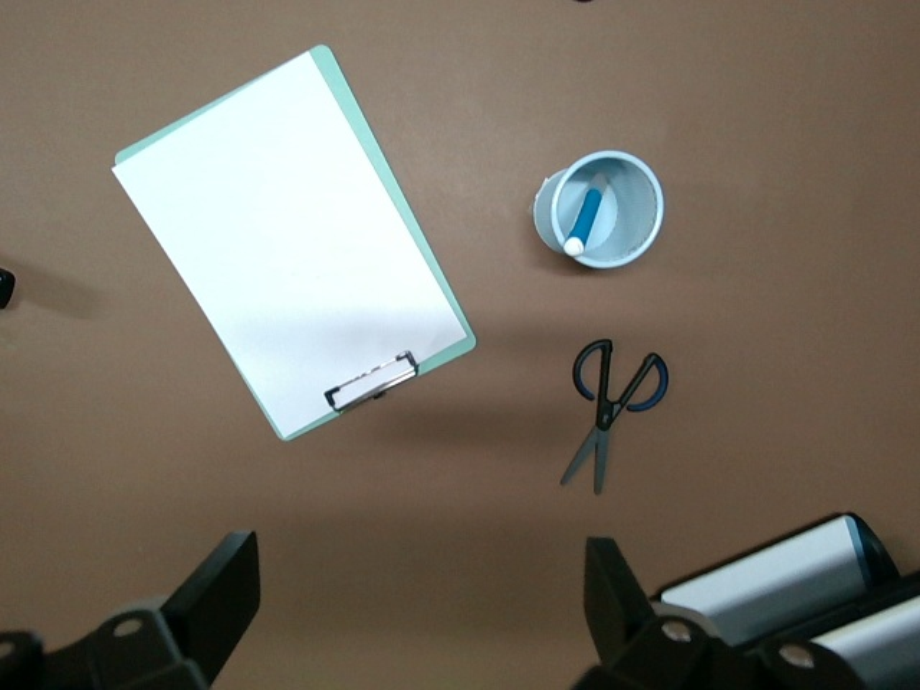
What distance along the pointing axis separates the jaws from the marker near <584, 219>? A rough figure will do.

30 cm

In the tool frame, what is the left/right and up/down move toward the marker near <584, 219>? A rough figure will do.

11 cm to the right, 13 cm up

